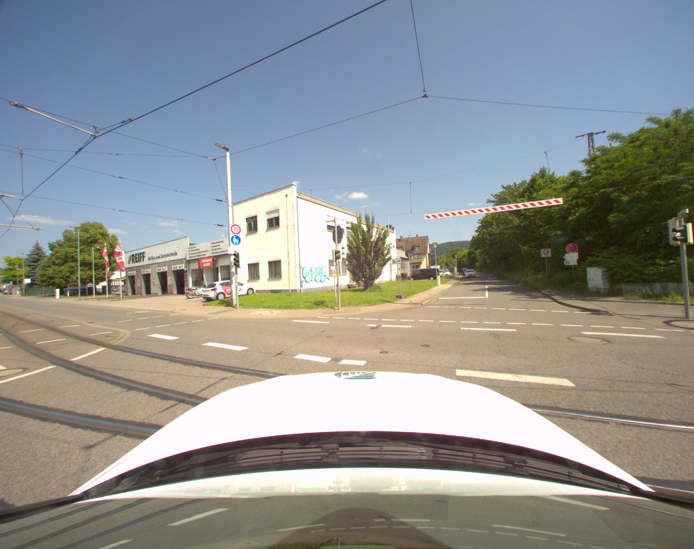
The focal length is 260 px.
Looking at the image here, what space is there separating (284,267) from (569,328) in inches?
734

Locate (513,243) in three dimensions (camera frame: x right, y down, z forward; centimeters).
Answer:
(2123, -385, 3411)

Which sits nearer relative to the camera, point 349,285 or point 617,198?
point 617,198

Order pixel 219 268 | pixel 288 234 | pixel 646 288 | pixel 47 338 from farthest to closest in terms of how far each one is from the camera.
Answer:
pixel 219 268 > pixel 288 234 > pixel 646 288 > pixel 47 338

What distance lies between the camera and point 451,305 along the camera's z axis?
12782 millimetres

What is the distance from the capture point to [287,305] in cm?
1382

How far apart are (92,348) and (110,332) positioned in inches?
120

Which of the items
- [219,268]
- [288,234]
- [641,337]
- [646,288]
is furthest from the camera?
[219,268]

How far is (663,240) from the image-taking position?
867 centimetres

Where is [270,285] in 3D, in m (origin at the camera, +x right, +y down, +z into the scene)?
(-7.10, 1.11, 22.57)

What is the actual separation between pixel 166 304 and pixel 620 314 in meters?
27.1

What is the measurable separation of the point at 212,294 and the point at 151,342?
12652mm

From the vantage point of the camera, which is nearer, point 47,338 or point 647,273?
point 47,338

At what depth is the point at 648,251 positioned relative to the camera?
13.0 m

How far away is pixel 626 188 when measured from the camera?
1498cm

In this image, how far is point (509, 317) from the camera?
9298 millimetres

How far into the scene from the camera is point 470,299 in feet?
49.6

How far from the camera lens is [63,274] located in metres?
40.0

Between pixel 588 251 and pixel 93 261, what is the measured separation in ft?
202

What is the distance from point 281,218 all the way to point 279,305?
10.1m

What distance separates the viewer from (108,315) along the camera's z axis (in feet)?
51.5

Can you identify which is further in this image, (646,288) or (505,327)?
(646,288)

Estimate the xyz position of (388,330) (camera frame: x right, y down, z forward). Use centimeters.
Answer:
(109, 168, 761)
